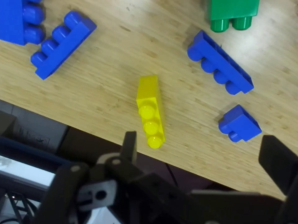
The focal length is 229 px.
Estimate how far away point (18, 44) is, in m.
0.345
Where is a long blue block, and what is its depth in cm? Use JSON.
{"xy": [222, 64], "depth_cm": 35.4}
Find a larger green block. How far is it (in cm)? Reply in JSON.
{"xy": [233, 10], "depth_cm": 30.7}
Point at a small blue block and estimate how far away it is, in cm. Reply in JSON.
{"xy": [241, 125], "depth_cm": 42.9}
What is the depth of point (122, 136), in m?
0.503
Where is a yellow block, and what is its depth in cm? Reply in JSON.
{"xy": [151, 106], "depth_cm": 34.1}
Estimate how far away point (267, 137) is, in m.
0.152
